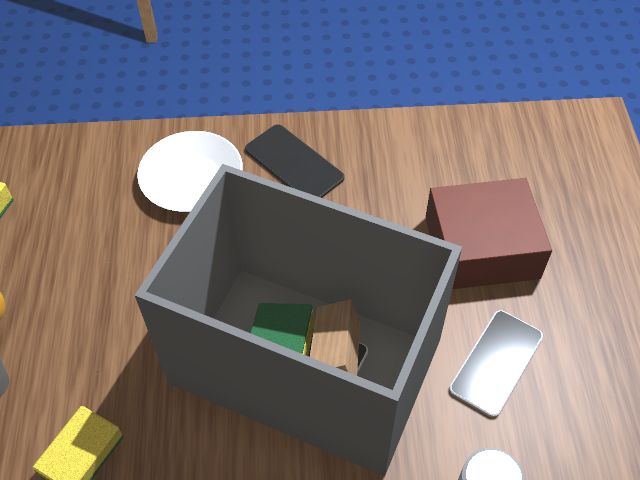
Looking at this photo, what's the depth of the block at (337, 336)? Answer in a sentence.
=> The block at (337, 336) lies at roughly 0.980 m from the camera.
Which has the lower depth value, the phone at (496, 363) or the plate at (184, 168)? Answer in a sentence.
=> Of the phone at (496, 363) and the plate at (184, 168), the camera is closer to the phone.
Estimate the distance between the camera and point (504, 319). Tell me briefly.
=> From the lens, point (504, 319) is about 1.083 m away.
For the log: distance between the phone at (496, 363) and the block at (337, 336)? Answer in a sentence.
=> The actual distance between the phone at (496, 363) and the block at (337, 336) is close to 0.221 m.
Please determine whether point (115, 259) is closer to the camera than the sponge at (79, 448). Answer yes or no.
=> No
camera to point (90, 168) distance pls
Tell me briefly.
=> The distance from the camera to point (90, 168) is 1.251 m.
